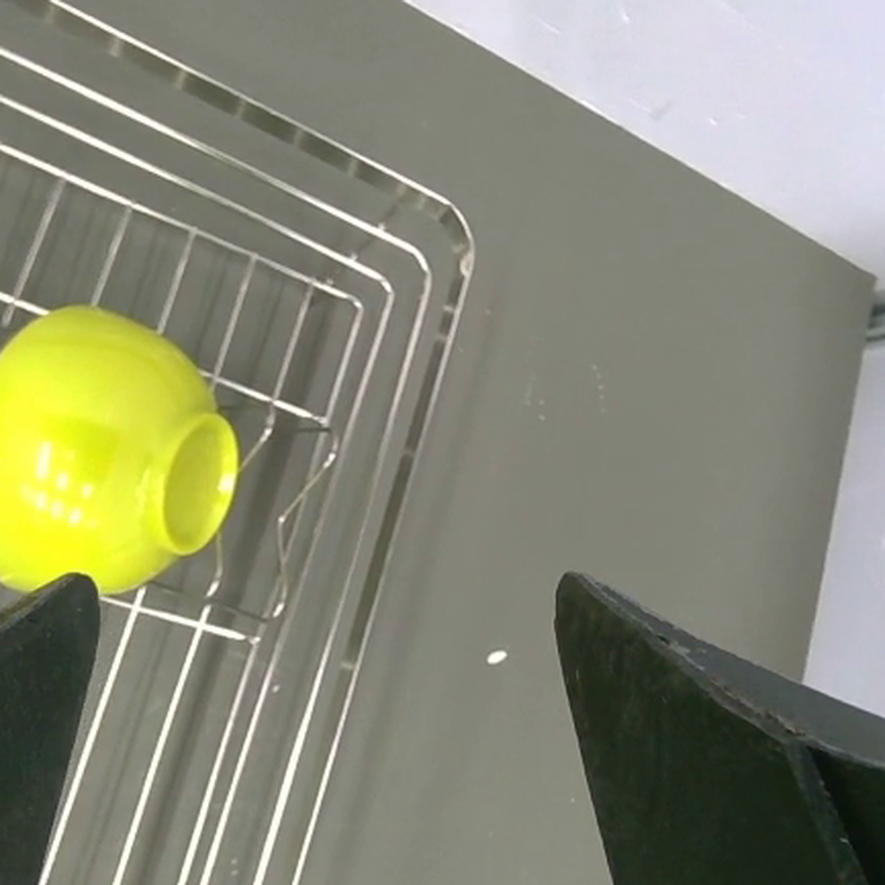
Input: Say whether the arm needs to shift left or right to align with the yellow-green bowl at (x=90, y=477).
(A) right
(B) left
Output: B
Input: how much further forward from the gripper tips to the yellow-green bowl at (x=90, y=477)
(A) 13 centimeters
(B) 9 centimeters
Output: B
